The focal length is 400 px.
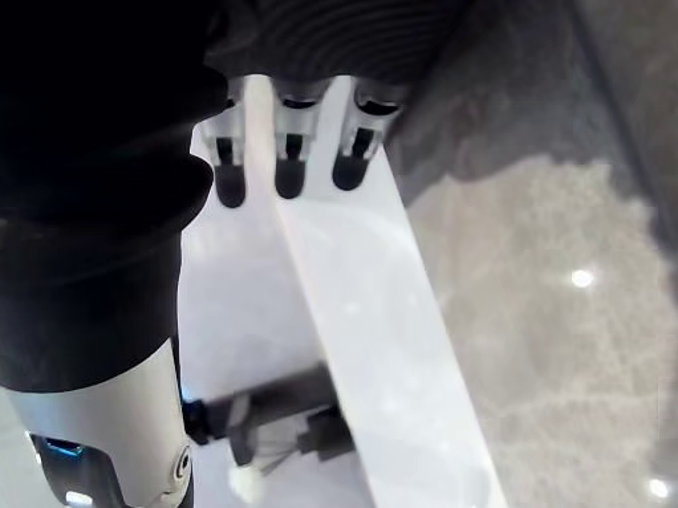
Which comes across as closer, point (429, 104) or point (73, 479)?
point (73, 479)

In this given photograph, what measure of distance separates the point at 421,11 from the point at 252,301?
514 millimetres

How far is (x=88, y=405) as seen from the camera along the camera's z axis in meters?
0.06

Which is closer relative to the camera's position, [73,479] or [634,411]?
[73,479]

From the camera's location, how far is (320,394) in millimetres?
477

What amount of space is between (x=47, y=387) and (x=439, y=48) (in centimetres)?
9.9

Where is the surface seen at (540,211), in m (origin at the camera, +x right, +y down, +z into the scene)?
(0.043, -0.009, 0.090)

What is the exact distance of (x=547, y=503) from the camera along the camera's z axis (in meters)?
0.11

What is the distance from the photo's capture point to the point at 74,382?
0.06 m

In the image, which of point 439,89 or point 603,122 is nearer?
point 603,122

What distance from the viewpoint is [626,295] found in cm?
8.7

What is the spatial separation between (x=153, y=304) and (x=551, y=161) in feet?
0.28

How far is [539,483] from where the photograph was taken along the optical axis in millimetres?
107

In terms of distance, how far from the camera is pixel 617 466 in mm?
90

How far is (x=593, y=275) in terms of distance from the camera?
0.09 meters

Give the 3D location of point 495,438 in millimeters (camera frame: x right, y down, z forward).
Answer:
(46, 54, 123)

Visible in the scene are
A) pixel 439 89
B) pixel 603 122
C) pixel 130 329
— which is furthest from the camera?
pixel 439 89

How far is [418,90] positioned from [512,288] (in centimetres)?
5.8

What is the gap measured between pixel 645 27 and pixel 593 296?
2.29 inches

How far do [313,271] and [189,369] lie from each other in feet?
0.79

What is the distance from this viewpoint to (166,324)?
0.223 feet

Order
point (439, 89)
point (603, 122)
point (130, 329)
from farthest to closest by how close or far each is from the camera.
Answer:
point (439, 89) > point (603, 122) > point (130, 329)

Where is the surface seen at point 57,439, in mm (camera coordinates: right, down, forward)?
(-43, 29, 59)
